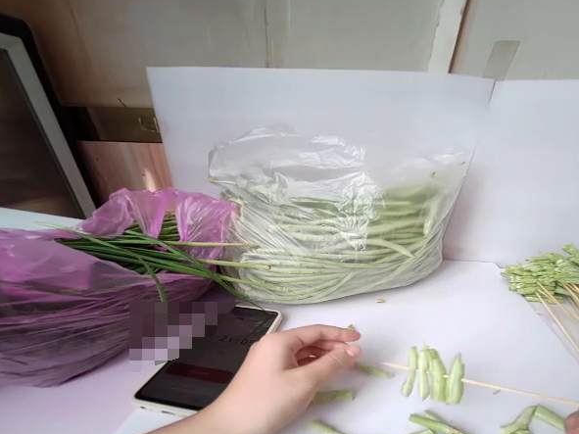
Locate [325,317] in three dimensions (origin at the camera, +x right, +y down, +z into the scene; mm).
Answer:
(45, 168, 356)

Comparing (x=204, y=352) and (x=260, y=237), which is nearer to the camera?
(x=204, y=352)

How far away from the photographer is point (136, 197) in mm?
429

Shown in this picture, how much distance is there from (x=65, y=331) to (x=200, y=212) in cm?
19.0

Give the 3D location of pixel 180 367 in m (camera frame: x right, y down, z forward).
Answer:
(-0.102, 0.187, 0.267)

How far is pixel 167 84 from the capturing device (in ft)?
1.74

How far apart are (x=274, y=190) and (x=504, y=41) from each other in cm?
38.8

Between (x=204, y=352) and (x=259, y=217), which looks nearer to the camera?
(x=204, y=352)

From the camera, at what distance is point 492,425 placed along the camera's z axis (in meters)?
0.19

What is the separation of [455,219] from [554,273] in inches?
7.15

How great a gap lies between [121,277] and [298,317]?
0.672 feet

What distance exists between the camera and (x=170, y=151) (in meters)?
0.60

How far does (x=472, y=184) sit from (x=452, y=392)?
40.6cm

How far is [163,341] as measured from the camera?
316mm

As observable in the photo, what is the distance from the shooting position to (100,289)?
0.24 metres

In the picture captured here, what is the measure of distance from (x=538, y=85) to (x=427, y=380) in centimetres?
51.0

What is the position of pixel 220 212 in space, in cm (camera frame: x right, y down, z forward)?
(-7.6, -0.3, 36.7)

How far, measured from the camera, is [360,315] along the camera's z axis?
362 millimetres

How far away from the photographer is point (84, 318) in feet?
0.81

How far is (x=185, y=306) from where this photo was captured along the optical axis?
14.17 inches
